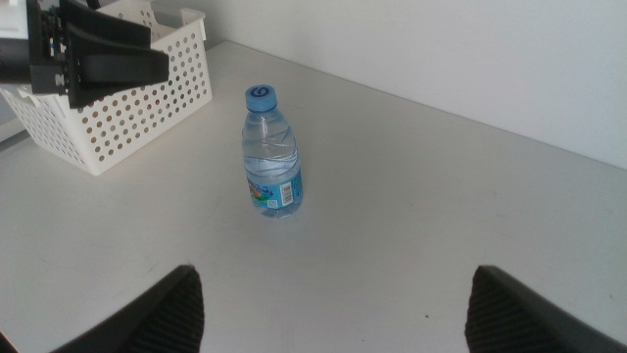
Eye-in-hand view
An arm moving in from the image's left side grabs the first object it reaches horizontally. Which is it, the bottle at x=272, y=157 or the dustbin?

the dustbin

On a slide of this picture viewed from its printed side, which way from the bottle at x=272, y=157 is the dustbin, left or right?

left

